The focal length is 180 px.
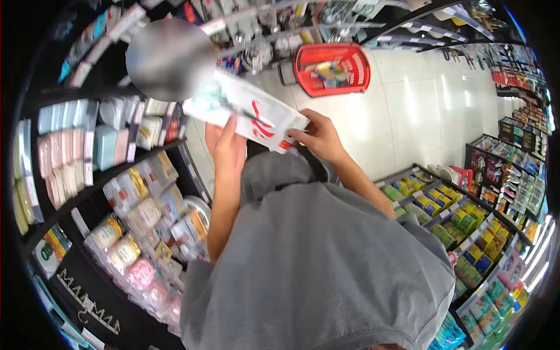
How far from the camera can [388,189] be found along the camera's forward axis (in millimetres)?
1354

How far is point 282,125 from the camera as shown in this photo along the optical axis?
0.331 metres

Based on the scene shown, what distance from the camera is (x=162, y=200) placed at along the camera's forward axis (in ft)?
2.858

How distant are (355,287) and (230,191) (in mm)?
262

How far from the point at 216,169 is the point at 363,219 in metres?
0.262

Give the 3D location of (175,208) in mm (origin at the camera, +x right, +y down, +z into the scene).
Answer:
(-715, 210, 983)

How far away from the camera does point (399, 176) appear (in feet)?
4.709

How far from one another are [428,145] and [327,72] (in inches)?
61.69

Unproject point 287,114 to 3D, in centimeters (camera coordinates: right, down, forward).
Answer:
(0.2, -11.2, 31.6)

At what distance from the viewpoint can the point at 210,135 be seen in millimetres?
297

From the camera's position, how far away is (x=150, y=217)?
28.47 inches

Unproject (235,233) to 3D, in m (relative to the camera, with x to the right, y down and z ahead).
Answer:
(-0.080, 0.093, 0.267)

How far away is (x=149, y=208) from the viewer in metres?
0.724

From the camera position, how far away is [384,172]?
59.65 inches

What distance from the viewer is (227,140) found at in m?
0.282
